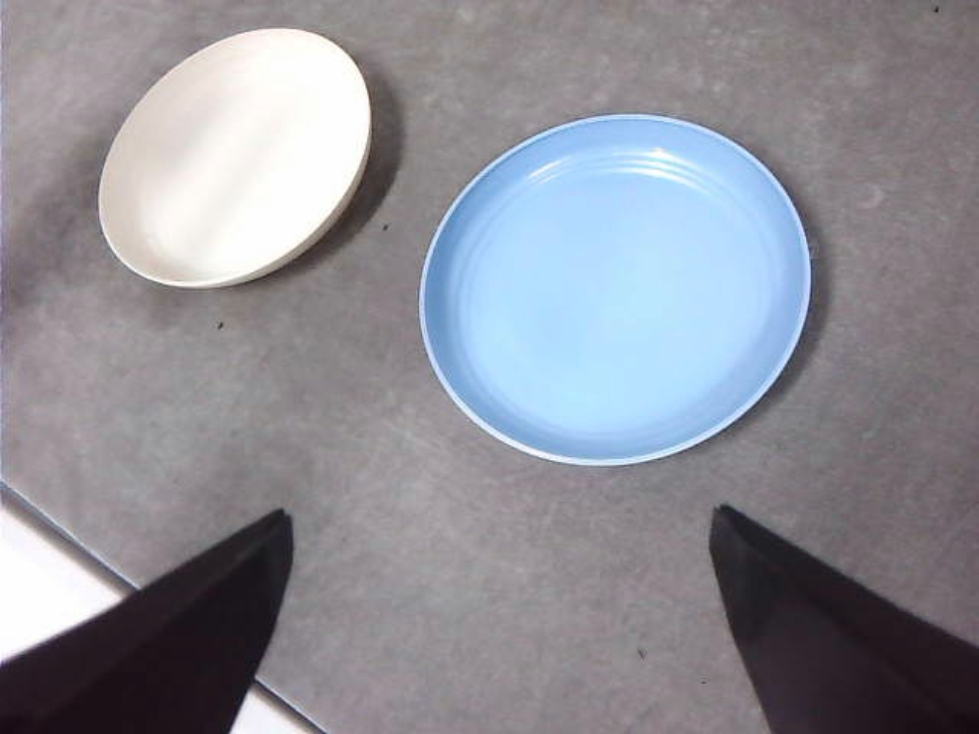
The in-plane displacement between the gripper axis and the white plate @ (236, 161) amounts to 184 millimeters left and 30 millimeters up.
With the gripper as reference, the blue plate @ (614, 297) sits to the right.
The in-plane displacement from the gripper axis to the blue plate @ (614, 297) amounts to 61 millimeters right and 30 millimeters down.
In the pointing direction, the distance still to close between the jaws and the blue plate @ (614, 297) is 260 millimeters.
